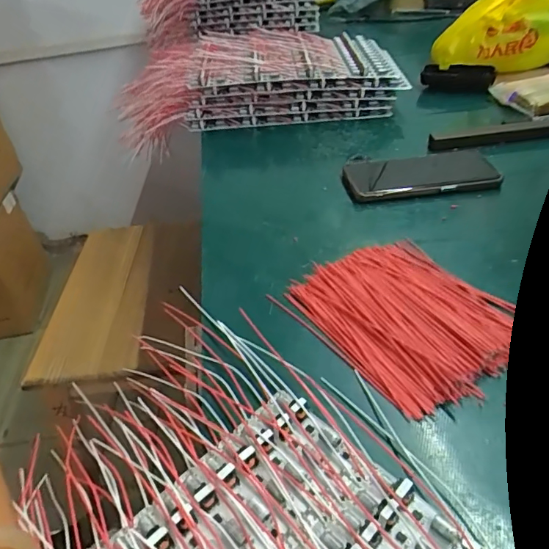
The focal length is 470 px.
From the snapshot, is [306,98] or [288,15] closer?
[306,98]

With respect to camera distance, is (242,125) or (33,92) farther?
(33,92)

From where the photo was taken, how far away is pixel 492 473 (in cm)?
26.7

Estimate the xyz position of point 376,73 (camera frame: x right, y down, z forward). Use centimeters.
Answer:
(13.8, -27.3, 63.4)

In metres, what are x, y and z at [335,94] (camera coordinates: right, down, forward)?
(0.085, -0.249, 0.648)

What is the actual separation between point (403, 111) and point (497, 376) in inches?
17.36

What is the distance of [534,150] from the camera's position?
1.884 ft

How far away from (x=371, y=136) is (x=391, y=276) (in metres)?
0.32

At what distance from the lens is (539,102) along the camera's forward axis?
2.021 ft

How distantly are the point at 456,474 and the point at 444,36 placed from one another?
72.2cm

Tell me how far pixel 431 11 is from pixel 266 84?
57.3 centimetres

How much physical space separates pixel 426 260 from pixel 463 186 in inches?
5.71

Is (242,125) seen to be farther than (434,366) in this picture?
Yes

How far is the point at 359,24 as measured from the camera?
1015 mm

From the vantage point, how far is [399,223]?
491 mm

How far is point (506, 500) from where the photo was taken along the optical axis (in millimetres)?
257

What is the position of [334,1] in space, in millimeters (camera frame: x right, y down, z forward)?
(134, -613, 1054)

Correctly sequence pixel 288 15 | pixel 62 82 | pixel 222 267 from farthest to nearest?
1. pixel 62 82
2. pixel 288 15
3. pixel 222 267

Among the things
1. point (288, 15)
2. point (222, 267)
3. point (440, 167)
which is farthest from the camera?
point (288, 15)

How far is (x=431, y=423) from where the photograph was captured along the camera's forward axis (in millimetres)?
296

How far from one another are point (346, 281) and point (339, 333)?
0.05 meters

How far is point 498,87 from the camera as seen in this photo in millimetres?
659

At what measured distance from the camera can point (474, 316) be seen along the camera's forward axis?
0.35 metres
